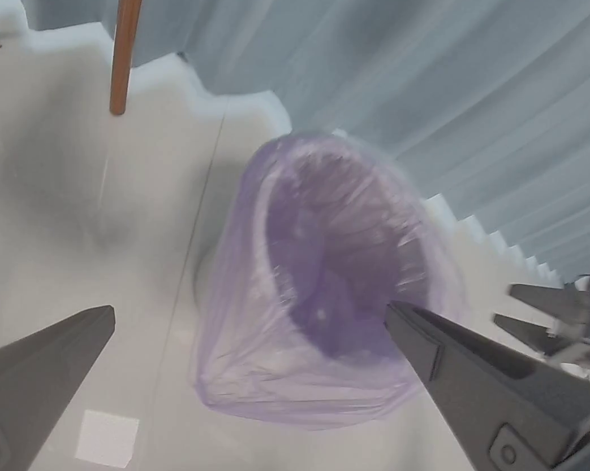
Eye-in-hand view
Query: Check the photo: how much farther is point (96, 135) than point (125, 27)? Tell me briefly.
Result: Something like 10.6 cm.
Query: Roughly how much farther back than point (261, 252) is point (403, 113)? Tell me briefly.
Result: Around 35.8 cm deeper.
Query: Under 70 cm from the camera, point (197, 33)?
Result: yep
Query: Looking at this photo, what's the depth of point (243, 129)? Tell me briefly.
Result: Roughly 58.9 cm.
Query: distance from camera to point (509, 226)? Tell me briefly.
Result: I'd say 107.3 cm.
